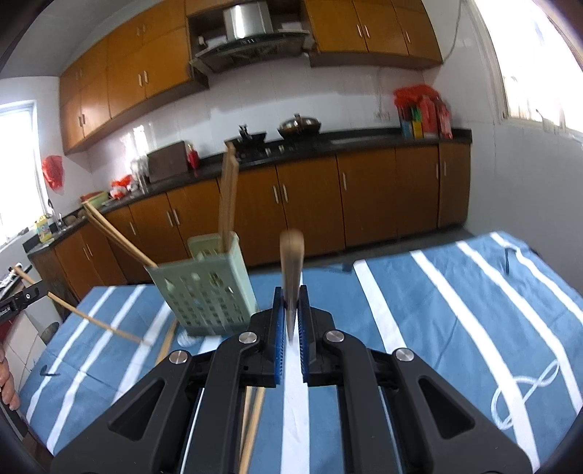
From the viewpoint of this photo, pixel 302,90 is 5.2 feet away.
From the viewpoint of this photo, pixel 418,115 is 4.8 feet away.
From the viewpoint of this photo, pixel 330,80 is 5.1 feet away.
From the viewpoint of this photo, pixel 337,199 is 4.6 feet away.
